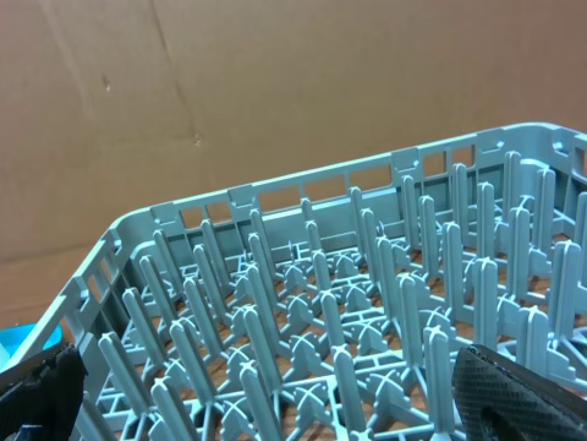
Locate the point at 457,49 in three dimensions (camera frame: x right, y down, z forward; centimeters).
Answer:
(21.7, -22.7, 53.7)

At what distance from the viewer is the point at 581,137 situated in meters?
0.378

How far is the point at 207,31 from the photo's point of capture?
51.7cm

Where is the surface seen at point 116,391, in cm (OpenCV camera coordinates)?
(-15.6, 15.0, 33.9)

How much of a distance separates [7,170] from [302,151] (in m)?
0.467

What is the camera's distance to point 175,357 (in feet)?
1.233

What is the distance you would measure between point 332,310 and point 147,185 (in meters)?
0.414

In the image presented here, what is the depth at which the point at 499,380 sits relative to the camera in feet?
0.263

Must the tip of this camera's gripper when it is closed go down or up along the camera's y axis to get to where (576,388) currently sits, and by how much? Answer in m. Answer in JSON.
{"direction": "down", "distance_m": 0.076}

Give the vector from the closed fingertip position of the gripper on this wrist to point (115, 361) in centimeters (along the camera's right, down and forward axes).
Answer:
(-12.9, 7.3, 19.7)

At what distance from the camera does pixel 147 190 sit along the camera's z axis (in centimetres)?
61.6

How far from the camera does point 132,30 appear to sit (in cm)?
51.4

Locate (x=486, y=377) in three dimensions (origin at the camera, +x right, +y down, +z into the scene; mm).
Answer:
(40, 33, 85)

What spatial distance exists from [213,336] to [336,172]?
21.9 centimetres

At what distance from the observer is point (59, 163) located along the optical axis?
0.593 meters

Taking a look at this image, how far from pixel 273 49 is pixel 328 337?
0.386 m

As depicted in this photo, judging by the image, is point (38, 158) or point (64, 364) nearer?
point (64, 364)

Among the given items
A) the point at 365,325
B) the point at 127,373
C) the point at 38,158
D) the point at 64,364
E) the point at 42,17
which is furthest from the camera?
the point at 38,158

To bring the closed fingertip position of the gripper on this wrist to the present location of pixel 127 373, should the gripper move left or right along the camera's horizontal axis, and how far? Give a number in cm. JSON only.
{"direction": "left", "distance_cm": 12.2}

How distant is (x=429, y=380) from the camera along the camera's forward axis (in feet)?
0.771

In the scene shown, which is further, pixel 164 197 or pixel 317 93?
pixel 164 197

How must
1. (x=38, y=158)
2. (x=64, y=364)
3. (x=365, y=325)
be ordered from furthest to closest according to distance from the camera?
1. (x=38, y=158)
2. (x=365, y=325)
3. (x=64, y=364)

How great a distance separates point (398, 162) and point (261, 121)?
0.716 ft

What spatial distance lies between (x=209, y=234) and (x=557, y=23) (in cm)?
51.6

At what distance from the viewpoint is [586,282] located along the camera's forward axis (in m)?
0.356

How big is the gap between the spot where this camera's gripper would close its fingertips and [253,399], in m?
0.167

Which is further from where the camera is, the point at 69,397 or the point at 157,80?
the point at 157,80
